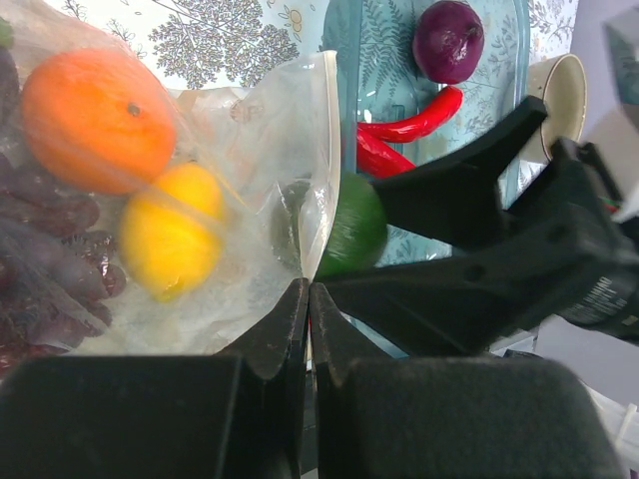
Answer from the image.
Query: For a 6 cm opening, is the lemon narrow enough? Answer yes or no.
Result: No
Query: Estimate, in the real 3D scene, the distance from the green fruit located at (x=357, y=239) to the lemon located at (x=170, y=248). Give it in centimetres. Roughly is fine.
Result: 12
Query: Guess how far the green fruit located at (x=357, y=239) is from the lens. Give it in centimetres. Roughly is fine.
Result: 20
